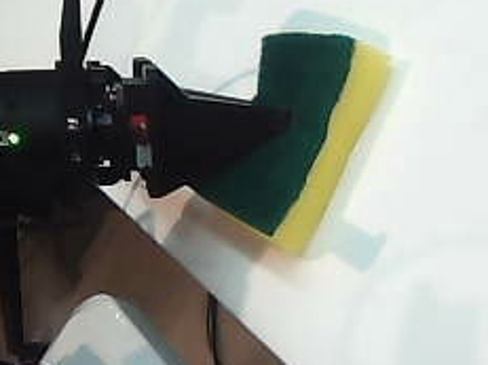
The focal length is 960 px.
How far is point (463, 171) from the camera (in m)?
0.41
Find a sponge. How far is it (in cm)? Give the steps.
Position in the image: (305, 133)
Endpoints: (246, 224), (339, 34)
Span in the image = √((339 - 246)² + (224 - 34)²) = 212 px
Real span ≈ 10.4 cm
Distance from the camera = focal length × real span / span in the image = 960 × 10.4 / 212 = 47.1 cm
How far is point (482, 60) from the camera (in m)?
0.42
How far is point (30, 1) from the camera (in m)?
0.78
